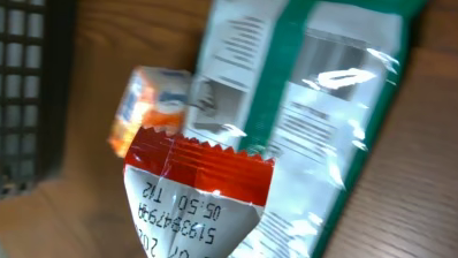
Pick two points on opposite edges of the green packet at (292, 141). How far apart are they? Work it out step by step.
Physical span: about 12.1 cm
Edge pixels: (190, 100), (361, 169)
Span in the image = sqrt((361 - 190)^2 + (169 - 100)^2) = 184 px
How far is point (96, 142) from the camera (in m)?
0.45
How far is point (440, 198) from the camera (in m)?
0.18
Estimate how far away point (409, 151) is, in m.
0.19
